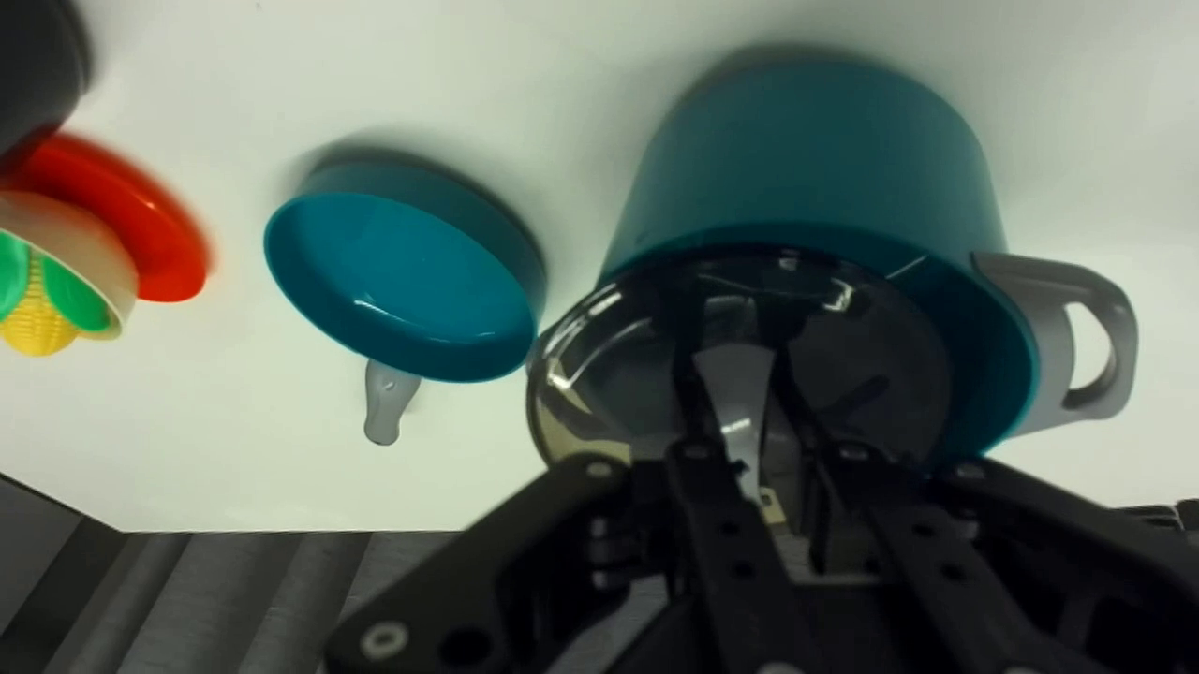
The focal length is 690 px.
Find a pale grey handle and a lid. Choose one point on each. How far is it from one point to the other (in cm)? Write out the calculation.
Pale grey handle: pixel (1043, 284), depth ≈ 14.3 cm
Lid: pixel (755, 335), depth ≈ 16.5 cm
Difference across the image ≈ 5.6 cm
Depth difference = 16.5 − 14.3 = 2.2 cm
Straight-line distance = √(difference across the image² + depth difference²) = √(5.6² + 2.2²) = 6.0 cm
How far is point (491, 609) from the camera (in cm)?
8.9
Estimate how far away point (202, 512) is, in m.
0.648
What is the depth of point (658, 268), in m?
0.159
